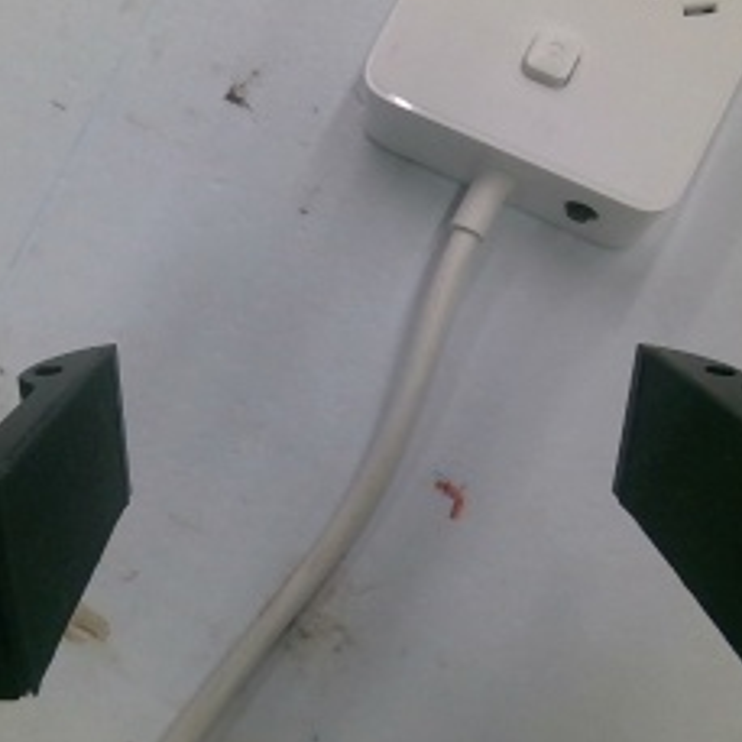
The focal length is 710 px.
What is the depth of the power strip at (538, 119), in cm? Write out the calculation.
Real span: about 8.7 cm
Edges: (367, 119), (720, 119)
Span in pixels = 720 - 367 = 353 px
Distance from the camera = focal length * real span / span in pixels = 710 * 8.7 / 353 = 17.5 cm
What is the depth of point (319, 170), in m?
0.210
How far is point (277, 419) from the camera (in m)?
0.203
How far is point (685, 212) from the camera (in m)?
0.196
